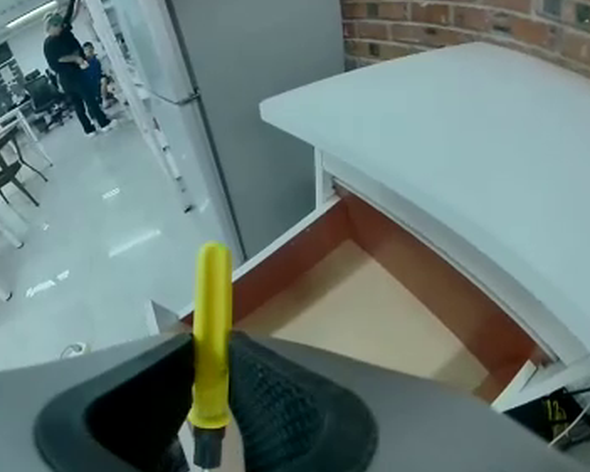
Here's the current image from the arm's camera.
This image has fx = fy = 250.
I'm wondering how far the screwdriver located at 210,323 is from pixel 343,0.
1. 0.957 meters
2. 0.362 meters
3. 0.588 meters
1. 0.957 meters
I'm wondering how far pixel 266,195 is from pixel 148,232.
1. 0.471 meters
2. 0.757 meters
2. 0.757 meters
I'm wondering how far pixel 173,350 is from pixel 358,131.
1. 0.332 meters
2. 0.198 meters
2. 0.198 meters
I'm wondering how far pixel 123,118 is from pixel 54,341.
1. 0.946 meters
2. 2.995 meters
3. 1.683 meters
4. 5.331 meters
2. 2.995 meters
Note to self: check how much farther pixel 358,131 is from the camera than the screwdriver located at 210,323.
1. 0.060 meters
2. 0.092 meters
2. 0.092 meters
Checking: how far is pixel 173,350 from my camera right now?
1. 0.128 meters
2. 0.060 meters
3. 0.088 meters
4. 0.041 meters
3. 0.088 meters
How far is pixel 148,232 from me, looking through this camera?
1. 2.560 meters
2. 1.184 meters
2. 1.184 meters
